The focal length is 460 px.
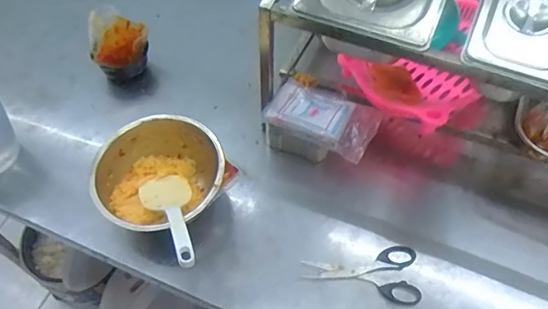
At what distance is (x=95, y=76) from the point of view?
0.772 m

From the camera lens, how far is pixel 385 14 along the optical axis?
1.736 feet

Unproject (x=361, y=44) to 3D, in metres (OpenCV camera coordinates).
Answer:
(0.103, -0.128, 0.535)

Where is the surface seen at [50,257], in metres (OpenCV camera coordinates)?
(-0.586, 0.270, 1.198)

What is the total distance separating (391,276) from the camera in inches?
23.11

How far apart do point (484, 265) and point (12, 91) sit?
30.53 inches

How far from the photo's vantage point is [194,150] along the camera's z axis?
26.43 inches

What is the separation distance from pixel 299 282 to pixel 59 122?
472mm

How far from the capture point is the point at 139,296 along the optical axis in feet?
3.436

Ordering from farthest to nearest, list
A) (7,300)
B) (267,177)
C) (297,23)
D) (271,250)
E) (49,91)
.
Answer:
(7,300)
(49,91)
(267,177)
(271,250)
(297,23)

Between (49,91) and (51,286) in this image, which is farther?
(51,286)

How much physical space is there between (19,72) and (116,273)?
53.7 centimetres

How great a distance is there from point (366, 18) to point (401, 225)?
0.320 metres

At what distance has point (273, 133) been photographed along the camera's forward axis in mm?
658

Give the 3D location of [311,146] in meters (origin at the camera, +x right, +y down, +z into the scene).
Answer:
(0.053, -0.012, 0.644)

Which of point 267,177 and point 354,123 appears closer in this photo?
point 354,123

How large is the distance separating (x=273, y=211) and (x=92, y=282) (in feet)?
1.930

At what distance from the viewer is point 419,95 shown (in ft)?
2.225

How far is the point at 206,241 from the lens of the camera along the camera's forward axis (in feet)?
2.054

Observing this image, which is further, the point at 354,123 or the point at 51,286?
the point at 51,286

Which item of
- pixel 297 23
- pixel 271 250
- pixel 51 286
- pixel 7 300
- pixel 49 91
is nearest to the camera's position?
pixel 297 23

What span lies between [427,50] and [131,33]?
1.532ft

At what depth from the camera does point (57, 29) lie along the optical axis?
2.807 feet
